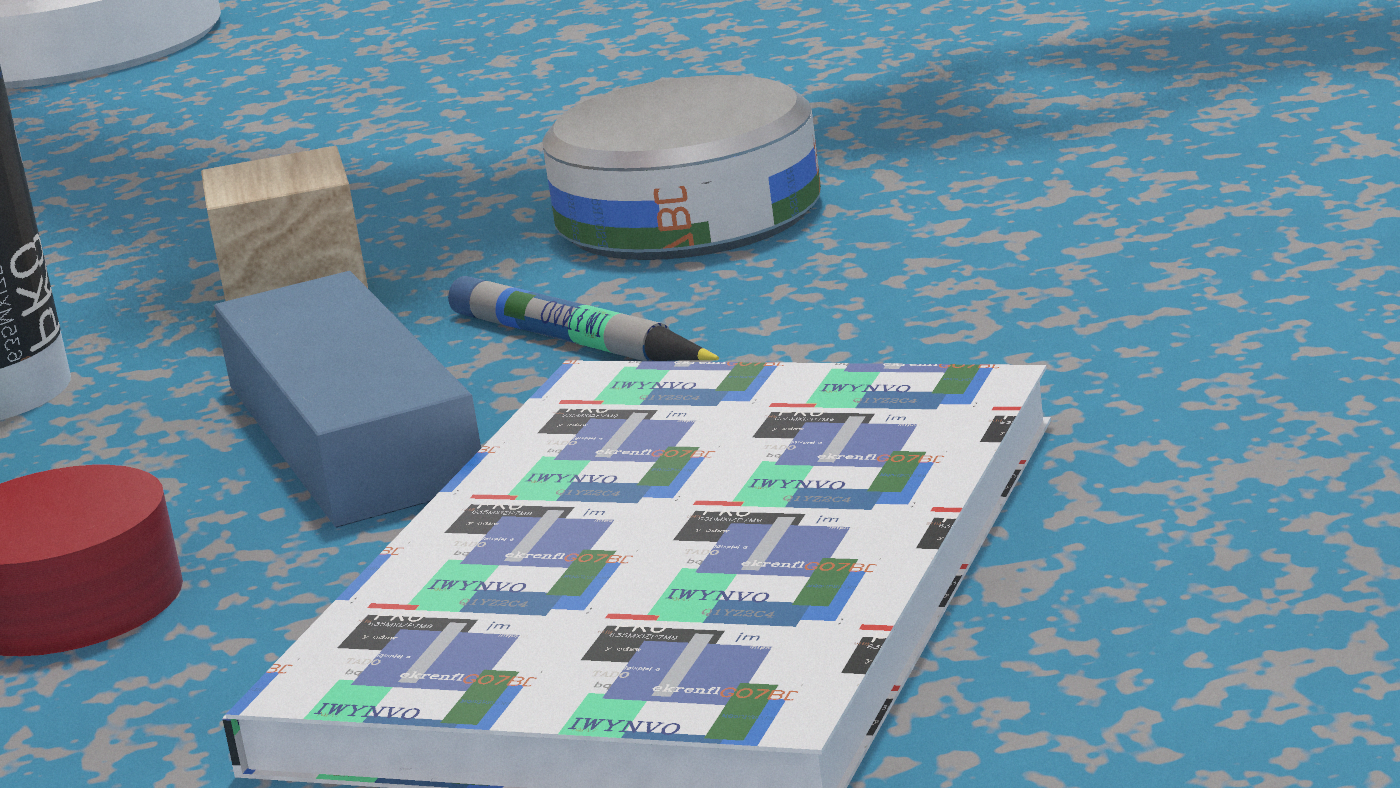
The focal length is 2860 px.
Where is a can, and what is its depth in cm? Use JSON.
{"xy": [682, 167], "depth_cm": 85.8}
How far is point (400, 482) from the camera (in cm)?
72.0
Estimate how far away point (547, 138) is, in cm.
89.5
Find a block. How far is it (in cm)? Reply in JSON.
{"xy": [282, 221], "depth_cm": 84.6}
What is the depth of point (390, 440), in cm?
71.5
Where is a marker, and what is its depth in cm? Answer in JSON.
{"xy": [572, 322], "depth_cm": 80.9}
